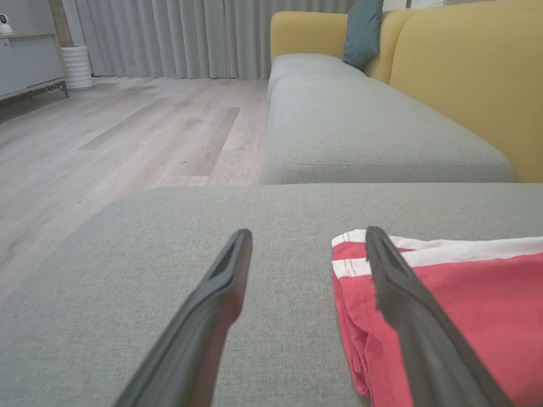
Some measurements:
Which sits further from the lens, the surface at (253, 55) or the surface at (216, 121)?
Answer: surface at (253, 55)
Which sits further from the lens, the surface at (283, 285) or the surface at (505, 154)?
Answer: surface at (505, 154)
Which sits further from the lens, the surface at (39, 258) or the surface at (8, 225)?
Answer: surface at (8, 225)
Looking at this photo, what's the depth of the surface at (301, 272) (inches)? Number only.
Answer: 10.3
